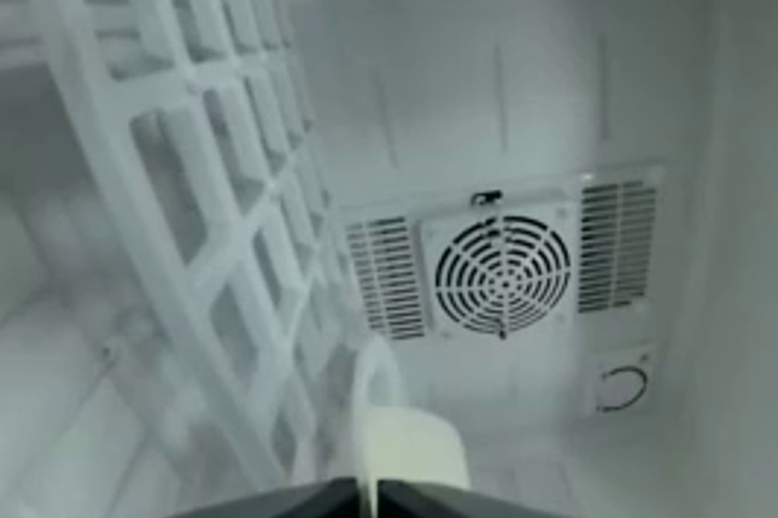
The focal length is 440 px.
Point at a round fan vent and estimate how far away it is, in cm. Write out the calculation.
Pixel: (501, 273)
Endpoints: (439, 306), (561, 244)
Apparent size = sqrt((561 - 439)**2 + (306 - 244)**2) = 137 px
Real size ~ 8.1 cm
Distance from the camera = focal length * real size / apparent size = 440 * 8.1 / 137 = 26.0 cm
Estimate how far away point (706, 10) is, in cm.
17.9
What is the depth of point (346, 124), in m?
0.220
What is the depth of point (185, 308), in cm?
6.9
